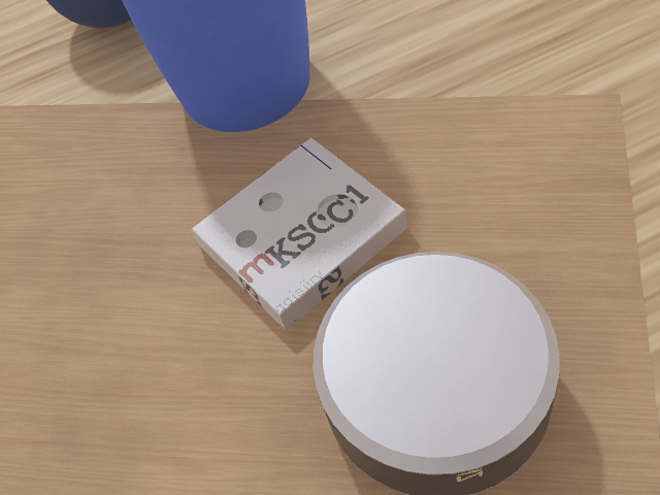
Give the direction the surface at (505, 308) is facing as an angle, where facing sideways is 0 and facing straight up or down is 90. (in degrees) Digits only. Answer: 90
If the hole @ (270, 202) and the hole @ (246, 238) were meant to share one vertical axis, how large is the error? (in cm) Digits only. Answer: 2
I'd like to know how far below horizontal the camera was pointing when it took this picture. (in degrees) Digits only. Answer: 55
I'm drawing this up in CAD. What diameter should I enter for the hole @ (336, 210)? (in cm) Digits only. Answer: 2
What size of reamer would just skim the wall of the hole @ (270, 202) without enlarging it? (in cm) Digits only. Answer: 1
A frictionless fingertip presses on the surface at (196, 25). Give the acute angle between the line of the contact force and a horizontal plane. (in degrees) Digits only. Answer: 3
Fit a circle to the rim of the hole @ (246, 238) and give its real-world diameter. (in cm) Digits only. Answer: 1
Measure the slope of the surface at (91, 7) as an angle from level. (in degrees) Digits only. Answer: 85
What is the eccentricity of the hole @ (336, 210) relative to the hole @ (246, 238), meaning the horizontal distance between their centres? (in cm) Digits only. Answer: 4
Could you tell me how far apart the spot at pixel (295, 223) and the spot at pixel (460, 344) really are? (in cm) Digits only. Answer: 10
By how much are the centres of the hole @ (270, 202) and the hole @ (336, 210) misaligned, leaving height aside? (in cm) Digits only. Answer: 3
